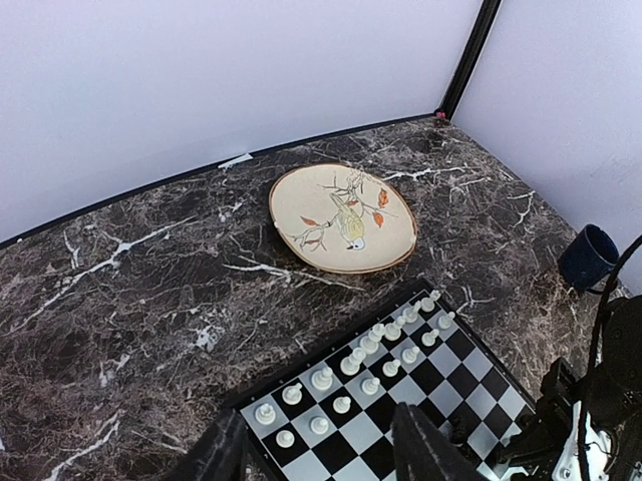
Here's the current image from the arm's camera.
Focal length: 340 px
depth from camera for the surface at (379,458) I'd estimate 26.8 centimetres.
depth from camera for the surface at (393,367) I'd estimate 32.1 centimetres.
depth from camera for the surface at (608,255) I'd estimate 44.8 centimetres.
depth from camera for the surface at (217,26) I'd estimate 36.9 centimetres.
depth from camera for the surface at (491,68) I'd estimate 69.2 centimetres.
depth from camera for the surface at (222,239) I'd estimate 42.2 centimetres.
